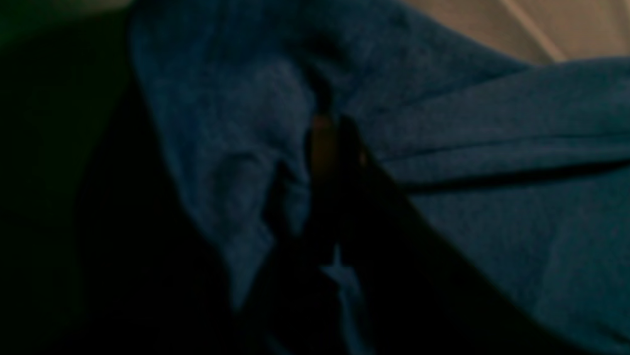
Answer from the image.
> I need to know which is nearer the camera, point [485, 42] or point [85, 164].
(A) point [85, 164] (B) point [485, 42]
A
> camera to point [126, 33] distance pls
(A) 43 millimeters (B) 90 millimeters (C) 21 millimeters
B
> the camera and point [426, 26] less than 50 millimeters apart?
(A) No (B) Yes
A
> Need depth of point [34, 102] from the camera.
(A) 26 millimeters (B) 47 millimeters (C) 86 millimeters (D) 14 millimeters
C
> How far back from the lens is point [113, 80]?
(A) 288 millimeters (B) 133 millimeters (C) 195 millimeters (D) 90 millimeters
D
